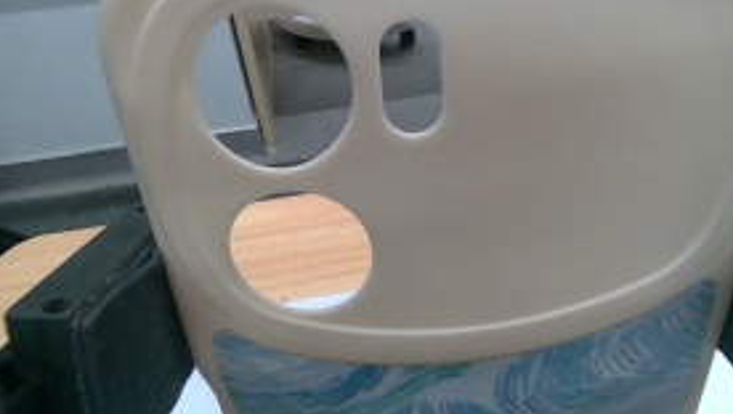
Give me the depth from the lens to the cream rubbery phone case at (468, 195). 0.068 m
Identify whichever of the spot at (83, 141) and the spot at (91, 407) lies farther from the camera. the spot at (83, 141)
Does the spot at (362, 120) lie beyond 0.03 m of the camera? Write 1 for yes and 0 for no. 1
